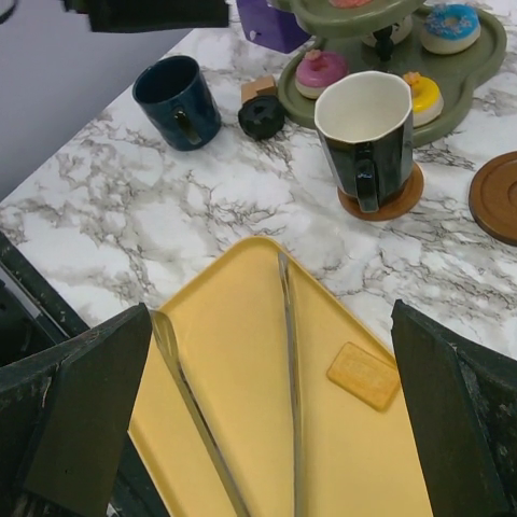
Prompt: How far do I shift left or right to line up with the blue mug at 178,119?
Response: Left by 122 mm.

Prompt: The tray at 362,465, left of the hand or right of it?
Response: Right.

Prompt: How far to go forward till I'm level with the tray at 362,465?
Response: 7 mm.

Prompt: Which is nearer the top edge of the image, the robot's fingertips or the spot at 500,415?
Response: The robot's fingertips.

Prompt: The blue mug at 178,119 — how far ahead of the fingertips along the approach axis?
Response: 377 mm.

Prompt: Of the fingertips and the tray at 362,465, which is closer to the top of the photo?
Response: The fingertips.

